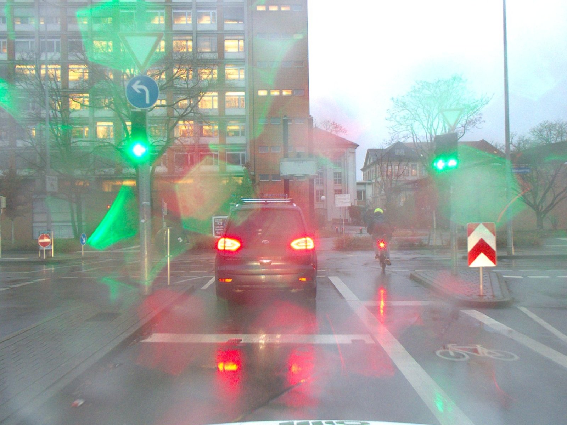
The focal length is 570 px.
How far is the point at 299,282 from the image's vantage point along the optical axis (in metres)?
9.52

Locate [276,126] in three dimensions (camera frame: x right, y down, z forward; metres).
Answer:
(-0.86, -10.90, 76.20)

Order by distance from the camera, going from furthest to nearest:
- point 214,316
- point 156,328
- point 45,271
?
point 45,271 > point 214,316 > point 156,328

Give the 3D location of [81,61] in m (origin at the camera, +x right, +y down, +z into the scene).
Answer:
(-3.52, -2.51, 10.02)

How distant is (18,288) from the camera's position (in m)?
25.8

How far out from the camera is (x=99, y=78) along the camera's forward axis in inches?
401

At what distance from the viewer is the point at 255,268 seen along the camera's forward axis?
9.55 m

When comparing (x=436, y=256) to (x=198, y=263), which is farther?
(x=436, y=256)

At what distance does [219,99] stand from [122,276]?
3550mm

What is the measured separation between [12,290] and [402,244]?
21.2m

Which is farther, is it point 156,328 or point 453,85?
point 453,85

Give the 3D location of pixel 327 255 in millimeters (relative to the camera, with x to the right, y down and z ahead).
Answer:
(733, 685, 9573)

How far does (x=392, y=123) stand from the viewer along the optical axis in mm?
13534

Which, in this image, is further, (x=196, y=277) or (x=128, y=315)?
(x=196, y=277)

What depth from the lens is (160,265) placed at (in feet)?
33.9

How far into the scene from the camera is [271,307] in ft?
31.3

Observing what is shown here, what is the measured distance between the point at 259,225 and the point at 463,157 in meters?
3.88

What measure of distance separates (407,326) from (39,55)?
7823 millimetres

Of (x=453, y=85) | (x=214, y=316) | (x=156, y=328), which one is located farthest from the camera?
(x=453, y=85)

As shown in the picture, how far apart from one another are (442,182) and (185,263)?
4.90 meters

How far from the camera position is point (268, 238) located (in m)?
9.61

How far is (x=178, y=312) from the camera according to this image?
30.3 ft

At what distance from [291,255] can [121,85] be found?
4204mm
